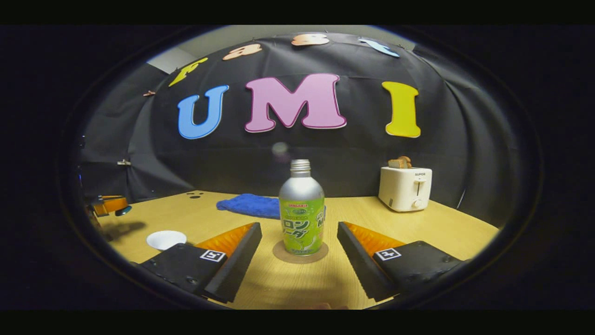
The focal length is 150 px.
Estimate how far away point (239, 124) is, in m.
0.512
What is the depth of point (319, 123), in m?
0.480
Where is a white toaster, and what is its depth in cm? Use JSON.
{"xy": [405, 187], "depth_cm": 32.3}
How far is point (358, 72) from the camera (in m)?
0.414
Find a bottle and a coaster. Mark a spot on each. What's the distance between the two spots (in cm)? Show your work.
Bottle: at (301, 214), depth ≈ 18.9 cm
Coaster: at (279, 253), depth ≈ 21.9 cm
Difference across the image ≈ 10.5 cm
Depth difference = 21.9 - 18.9 = 3.0 cm
Total distance = √(difference across the image² + depth difference²) = √(10.5² + 3.0²) = 10.9 cm
